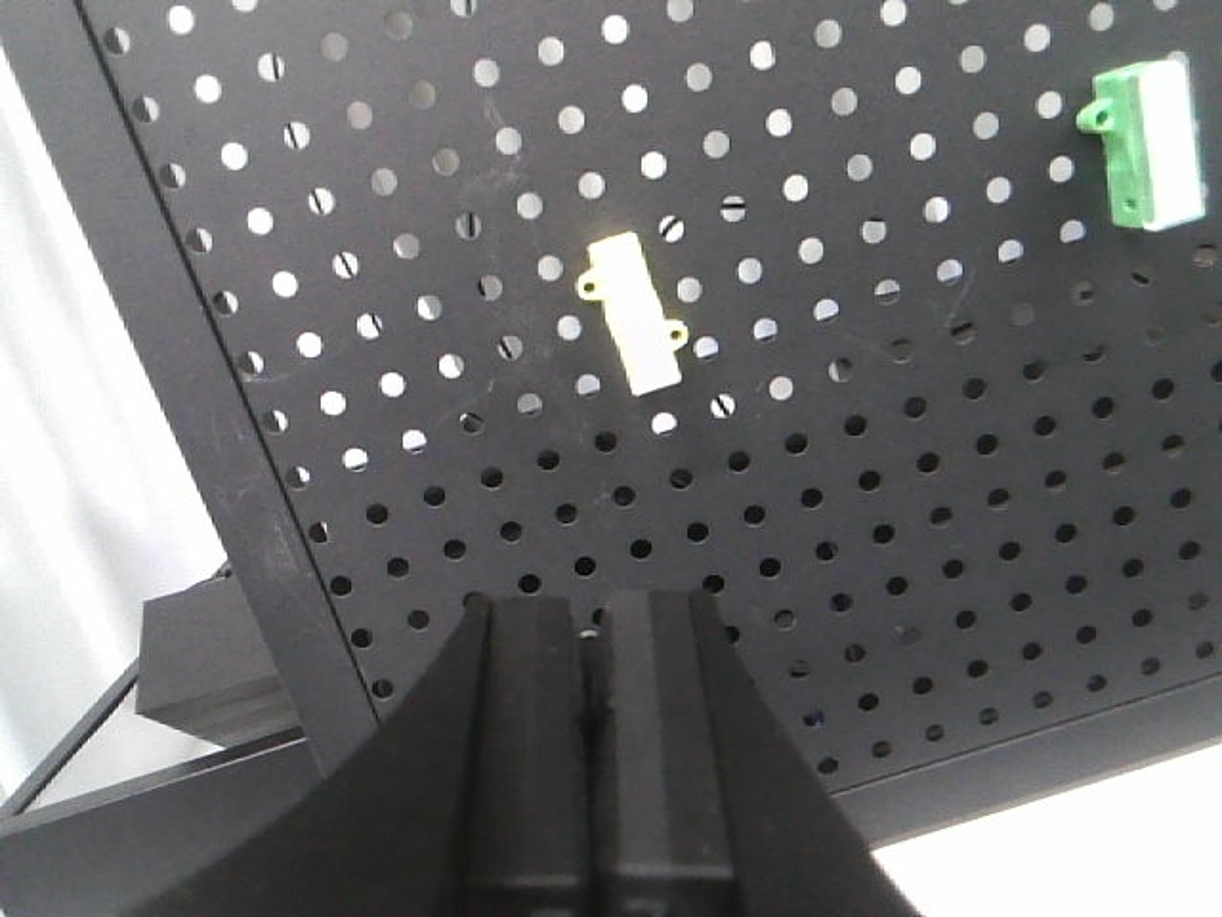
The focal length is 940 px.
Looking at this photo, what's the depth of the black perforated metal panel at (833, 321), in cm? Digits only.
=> 23.1
